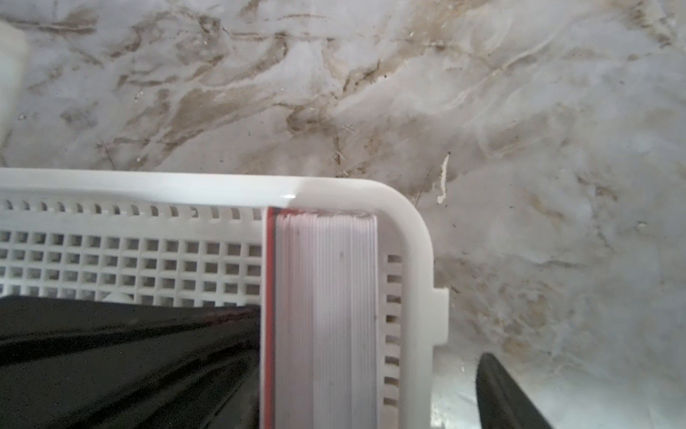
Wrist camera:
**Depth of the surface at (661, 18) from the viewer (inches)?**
4.4

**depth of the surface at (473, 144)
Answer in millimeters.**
130

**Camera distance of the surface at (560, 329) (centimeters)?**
12.4

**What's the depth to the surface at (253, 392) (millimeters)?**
85

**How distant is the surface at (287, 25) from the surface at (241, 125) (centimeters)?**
4.6

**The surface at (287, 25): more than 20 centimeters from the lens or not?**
No

